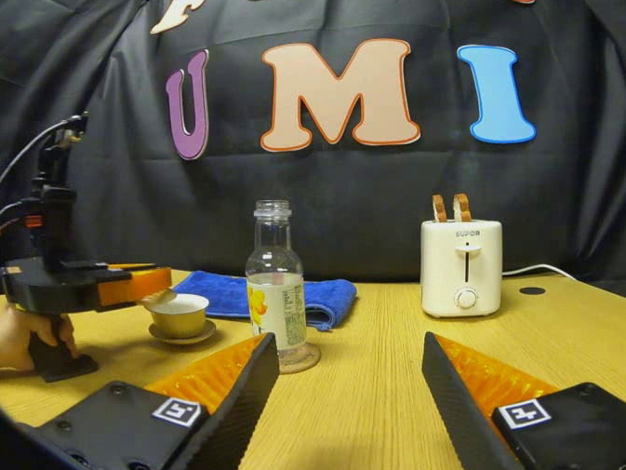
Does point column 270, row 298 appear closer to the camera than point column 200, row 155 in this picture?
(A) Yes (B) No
(A)
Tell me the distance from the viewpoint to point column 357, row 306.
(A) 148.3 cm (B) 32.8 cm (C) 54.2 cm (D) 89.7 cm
(C)
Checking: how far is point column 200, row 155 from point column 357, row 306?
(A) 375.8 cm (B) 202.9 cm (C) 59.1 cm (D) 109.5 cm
(C)
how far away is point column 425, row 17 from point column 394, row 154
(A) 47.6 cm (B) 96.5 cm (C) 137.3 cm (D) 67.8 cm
(A)
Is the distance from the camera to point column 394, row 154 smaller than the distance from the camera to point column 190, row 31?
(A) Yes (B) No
(A)
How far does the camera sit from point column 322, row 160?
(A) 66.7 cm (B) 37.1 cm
(A)
